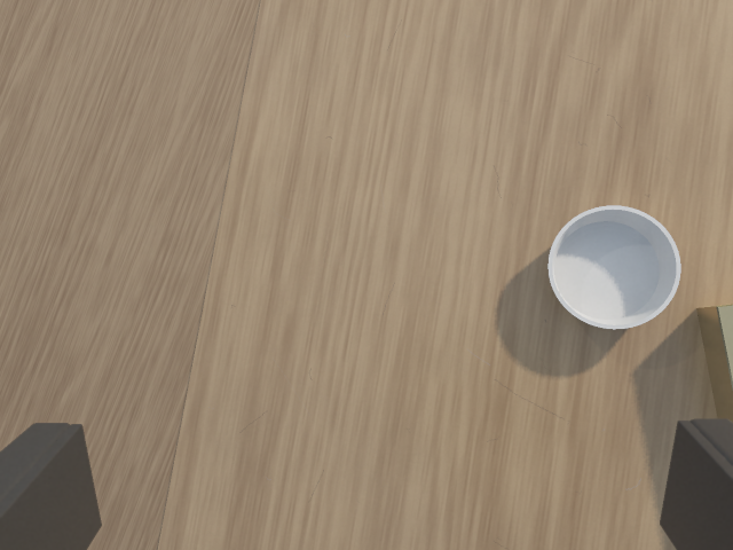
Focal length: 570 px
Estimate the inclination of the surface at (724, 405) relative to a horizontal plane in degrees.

90 deg

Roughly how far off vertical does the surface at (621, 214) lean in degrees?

12 deg

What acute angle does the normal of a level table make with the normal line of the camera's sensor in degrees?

13 deg

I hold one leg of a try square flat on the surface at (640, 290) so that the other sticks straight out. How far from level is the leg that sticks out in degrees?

90 deg

